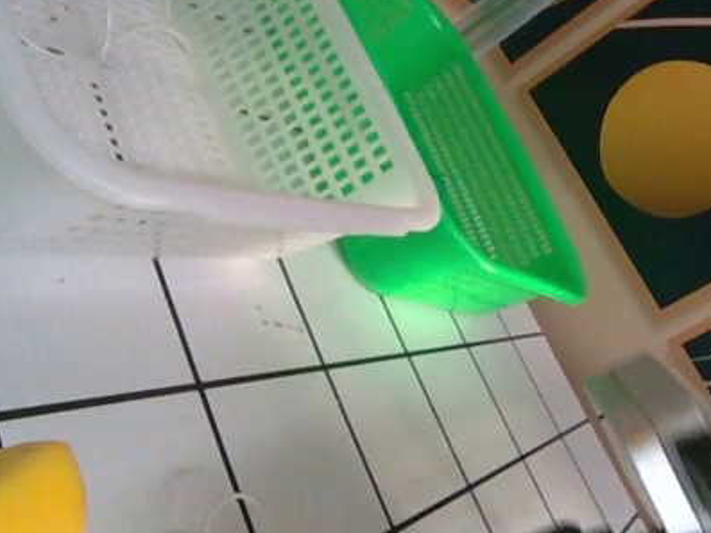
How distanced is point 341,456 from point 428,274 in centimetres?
14.2

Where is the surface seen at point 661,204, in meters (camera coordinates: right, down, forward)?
(0.343, -0.069, 0.762)

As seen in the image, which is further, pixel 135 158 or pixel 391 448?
pixel 391 448

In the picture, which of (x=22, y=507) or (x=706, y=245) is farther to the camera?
(x=706, y=245)

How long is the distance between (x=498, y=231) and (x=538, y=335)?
0.141 metres

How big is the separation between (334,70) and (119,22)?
0.446ft

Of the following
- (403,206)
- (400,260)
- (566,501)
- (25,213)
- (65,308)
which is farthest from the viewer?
(566,501)

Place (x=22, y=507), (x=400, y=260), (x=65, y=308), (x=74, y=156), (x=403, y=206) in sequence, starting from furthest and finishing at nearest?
(x=400, y=260) > (x=403, y=206) > (x=65, y=308) > (x=74, y=156) > (x=22, y=507)

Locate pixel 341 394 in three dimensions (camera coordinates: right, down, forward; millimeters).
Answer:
(-8, 76, 431)

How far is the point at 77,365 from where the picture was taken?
305 millimetres

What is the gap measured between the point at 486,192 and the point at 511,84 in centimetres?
24.6

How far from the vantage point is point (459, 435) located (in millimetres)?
511

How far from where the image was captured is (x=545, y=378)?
0.692 metres

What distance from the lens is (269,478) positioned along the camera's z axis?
0.353 meters

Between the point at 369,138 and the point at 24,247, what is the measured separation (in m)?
0.211

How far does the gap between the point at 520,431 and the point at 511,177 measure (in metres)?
0.243

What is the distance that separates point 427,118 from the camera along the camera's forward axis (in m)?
0.742

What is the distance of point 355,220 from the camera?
0.327 meters

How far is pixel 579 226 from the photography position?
2.674 feet

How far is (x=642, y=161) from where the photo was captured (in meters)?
0.774

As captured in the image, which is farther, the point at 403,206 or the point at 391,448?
the point at 391,448

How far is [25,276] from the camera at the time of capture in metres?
0.309

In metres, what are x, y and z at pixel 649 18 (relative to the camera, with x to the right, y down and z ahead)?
(0.338, -0.285, 0.771)
